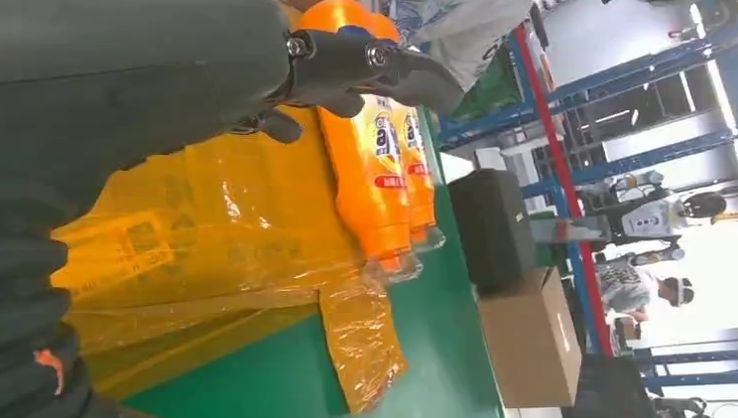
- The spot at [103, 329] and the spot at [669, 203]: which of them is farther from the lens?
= spot at [669, 203]
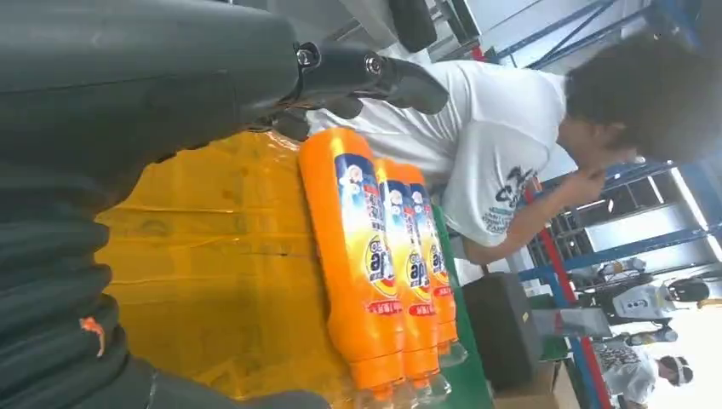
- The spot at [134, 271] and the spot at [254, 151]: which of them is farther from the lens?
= spot at [254, 151]
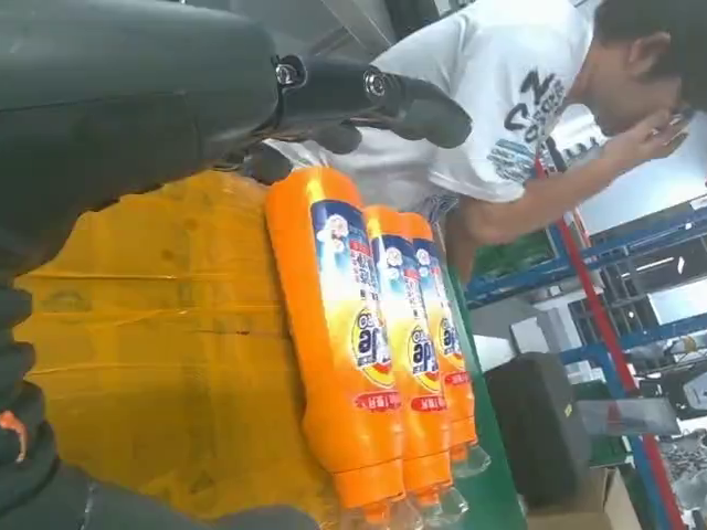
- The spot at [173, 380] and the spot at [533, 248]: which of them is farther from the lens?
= spot at [533, 248]
